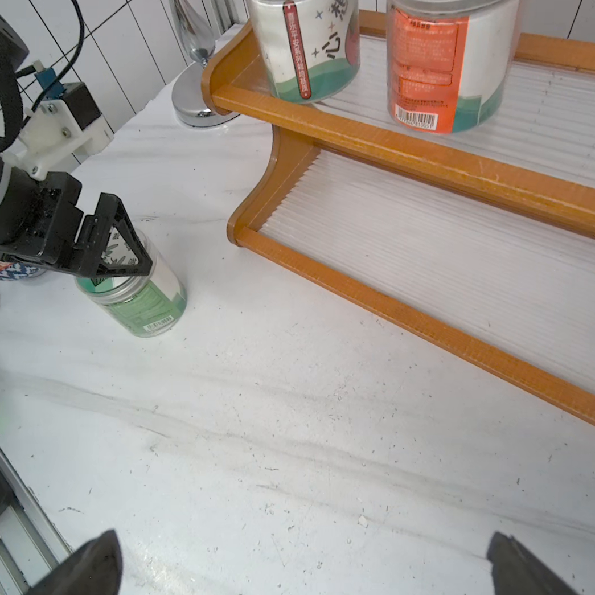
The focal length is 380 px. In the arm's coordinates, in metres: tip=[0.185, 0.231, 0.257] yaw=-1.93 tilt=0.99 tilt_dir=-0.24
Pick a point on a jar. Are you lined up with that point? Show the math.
Jar: pixel (144, 302)
Where the gripper would land if it went straight down: (358, 571)
Offset right in the picture ≈ -0.203 m
Offset up in the picture ≈ 0.224 m
Picture right, in the arm's axes = (cos(yaw), sin(yaw)) = (cos(-1.93), sin(-1.93)) = (-0.352, -0.936)
Picture up, in the arm's axes = (-sin(yaw), cos(yaw)) = (0.936, -0.352)
Move = offset right × picture right + offset up × picture up = -0.203 × (-0.352, -0.936) + 0.224 × (0.936, -0.352) = (0.281, 0.111) m
Goal = tip + move = (0.185, 0.231) + (0.281, 0.111) = (0.466, 0.342) m
Distance to move = √(0.281² + 0.111²) = 0.302 m
Lined up (within 0.02 m)? 0.302 ≥ 0.02, so no
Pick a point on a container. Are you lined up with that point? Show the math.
Container: pixel (451, 41)
Where the gripper would land if it went straight down: (358, 571)
Offset right in the picture ≈ 0.081 m
Offset up in the picture ≈ 0.250 m
Picture right, in the arm's axes = (cos(yaw), sin(yaw)) = (cos(-1.93), sin(-1.93)) = (-0.352, -0.936)
Picture up, in the arm's axes = (-sin(yaw), cos(yaw)) = (0.936, -0.352)
Move = offset right × picture right + offset up × picture up = 0.081 × (-0.352, -0.936) + 0.250 × (0.936, -0.352) = (0.205, -0.164) m
Goal = tip + move = (0.185, 0.231) + (0.205, -0.164) = (0.390, 0.067) m
Distance to move = √(0.205² + (-0.164)²) = 0.263 m
Lined up (within 0.02 m)? 0.263 ≥ 0.02, so no
